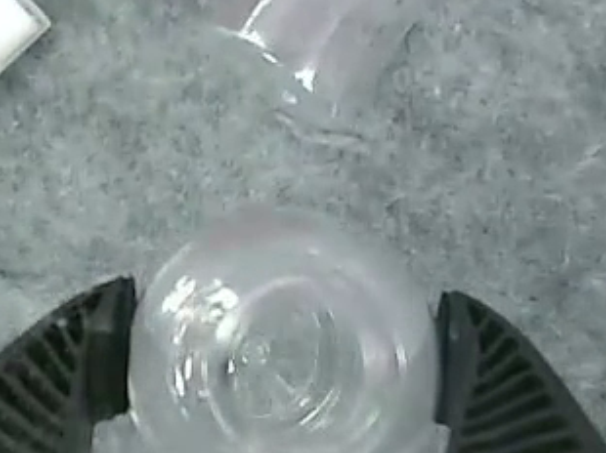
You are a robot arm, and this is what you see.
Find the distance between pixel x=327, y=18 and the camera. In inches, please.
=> Approx. 8.2 inches
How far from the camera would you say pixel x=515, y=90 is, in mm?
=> Approx. 241 millimeters
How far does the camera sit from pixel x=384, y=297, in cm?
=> Approx. 13.0 centimeters
